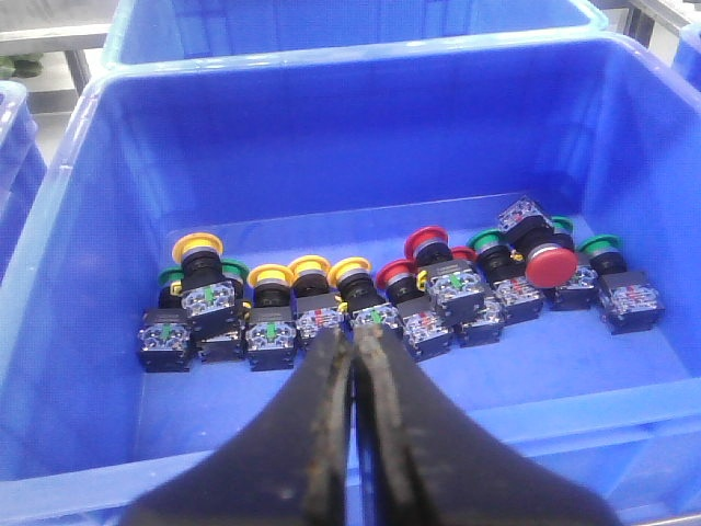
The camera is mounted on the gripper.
<question>Depth estimate for the spot at 436,102, please. Report lengths in cm. Round it. Just the number.</question>
<answer>46</answer>
<question>How far is the spot at 402,49 from me, looking through this camera (cm)? Round it. Just the number.</question>
<answer>43</answer>
<question>Looking at this photo, is the spot at 375,283 or the spot at 578,431 farther from where the picture was taken?</question>
<answer>spot at 375,283</answer>
